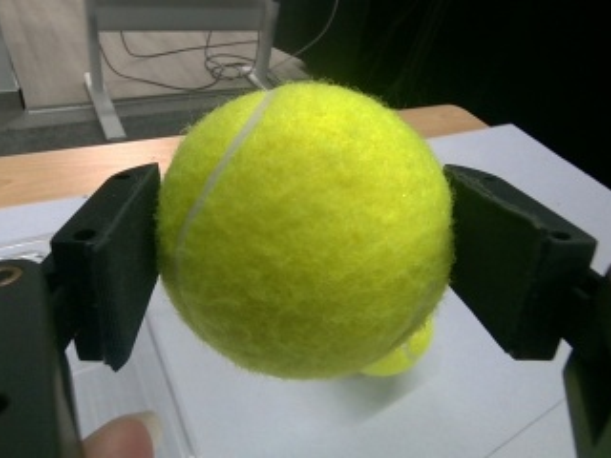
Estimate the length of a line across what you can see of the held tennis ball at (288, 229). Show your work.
Actual size ~ 6.7 cm
Opposite edges: (157, 234), (451, 225)
Apparent size = sqrt((451 - 157)**2 + (234 - 225)**2) = 294 px
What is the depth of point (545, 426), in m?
0.27
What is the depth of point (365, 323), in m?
0.08
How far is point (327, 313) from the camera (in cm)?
8.2
